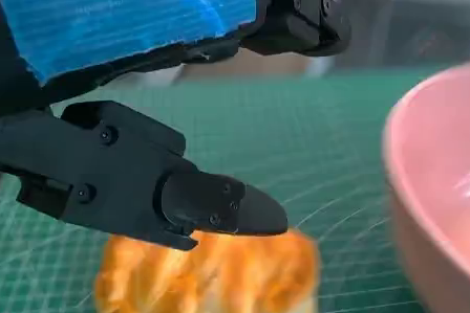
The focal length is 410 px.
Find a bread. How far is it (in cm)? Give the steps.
Pixel: (238, 292)
Edge pixels: (94, 294), (316, 289)
Size in the image = sqrt((316 - 94)^2 + (294 - 289)^2) = 222 px
Real size ≈ 10.8 cm
Depth = focal length * real size / size in the image = 410 * 10.8 / 222 = 19.9 cm
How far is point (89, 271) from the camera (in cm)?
24.2
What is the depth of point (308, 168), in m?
0.325
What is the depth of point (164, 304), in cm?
19.1
